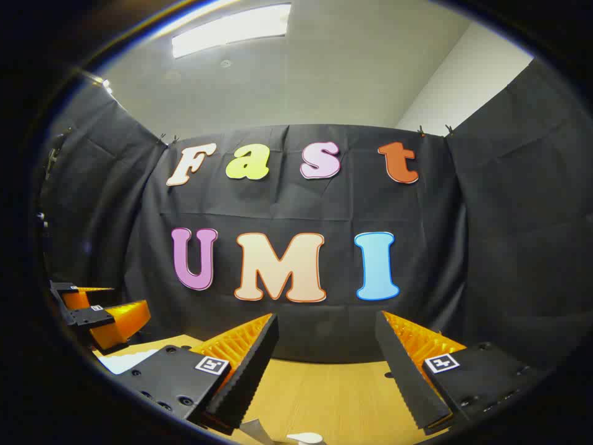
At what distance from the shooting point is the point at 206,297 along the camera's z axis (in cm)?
78.3

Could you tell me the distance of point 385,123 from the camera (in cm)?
239.2

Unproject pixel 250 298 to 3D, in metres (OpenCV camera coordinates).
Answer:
(-0.204, 0.357, 0.761)

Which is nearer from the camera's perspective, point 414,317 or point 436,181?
point 414,317

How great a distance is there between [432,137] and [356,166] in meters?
0.62

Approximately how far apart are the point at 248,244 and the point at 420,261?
759 mm

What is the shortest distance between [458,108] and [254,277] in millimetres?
2001

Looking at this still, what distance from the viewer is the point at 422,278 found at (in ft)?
2.28

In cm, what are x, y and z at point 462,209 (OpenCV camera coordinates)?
(84.1, -8.6, 74.6)

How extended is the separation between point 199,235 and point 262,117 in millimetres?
2481

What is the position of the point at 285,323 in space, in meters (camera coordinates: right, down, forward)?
(-0.061, 0.469, 0.720)

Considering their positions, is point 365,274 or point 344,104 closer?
point 365,274

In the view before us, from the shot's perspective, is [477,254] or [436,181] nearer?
[477,254]

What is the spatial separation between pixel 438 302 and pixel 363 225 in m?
0.55

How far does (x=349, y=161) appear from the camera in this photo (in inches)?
37.74

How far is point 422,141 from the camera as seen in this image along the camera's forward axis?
0.94 m

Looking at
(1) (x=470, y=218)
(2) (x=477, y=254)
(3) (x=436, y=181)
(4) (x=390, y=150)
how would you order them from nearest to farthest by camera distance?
1. (2) (x=477, y=254)
2. (1) (x=470, y=218)
3. (3) (x=436, y=181)
4. (4) (x=390, y=150)

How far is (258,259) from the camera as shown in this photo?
2.676ft

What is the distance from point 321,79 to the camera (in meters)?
1.79

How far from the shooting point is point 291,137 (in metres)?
1.08

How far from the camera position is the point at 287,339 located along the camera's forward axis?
2.291ft

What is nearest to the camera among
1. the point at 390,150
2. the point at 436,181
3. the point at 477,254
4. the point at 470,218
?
the point at 477,254

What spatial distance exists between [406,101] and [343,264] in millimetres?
2589
